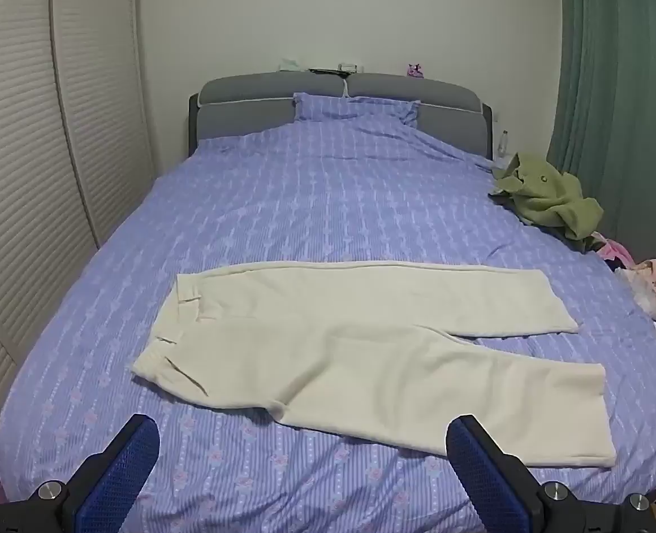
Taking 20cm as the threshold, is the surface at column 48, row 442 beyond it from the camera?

yes

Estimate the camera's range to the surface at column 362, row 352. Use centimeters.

58.8

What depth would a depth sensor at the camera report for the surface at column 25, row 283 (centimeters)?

105.3

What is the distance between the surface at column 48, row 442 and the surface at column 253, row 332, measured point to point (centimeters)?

44.6

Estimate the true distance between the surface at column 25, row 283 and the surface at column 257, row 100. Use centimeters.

159.8

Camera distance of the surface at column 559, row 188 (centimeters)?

113.8

